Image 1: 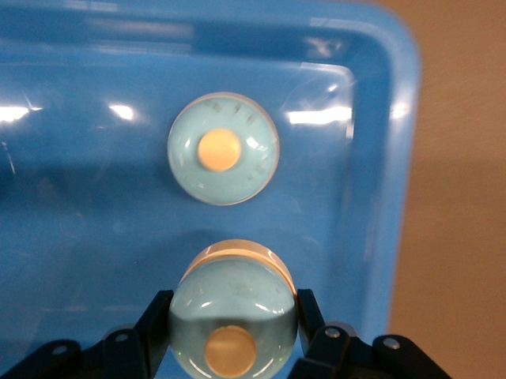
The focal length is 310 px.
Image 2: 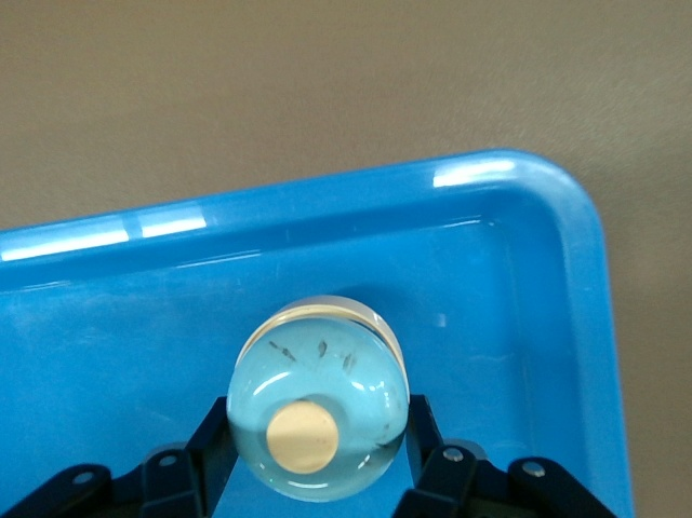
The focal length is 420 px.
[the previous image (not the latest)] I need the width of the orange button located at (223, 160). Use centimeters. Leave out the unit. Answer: 2.1
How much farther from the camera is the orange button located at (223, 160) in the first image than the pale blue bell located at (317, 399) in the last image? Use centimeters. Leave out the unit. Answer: 2.8
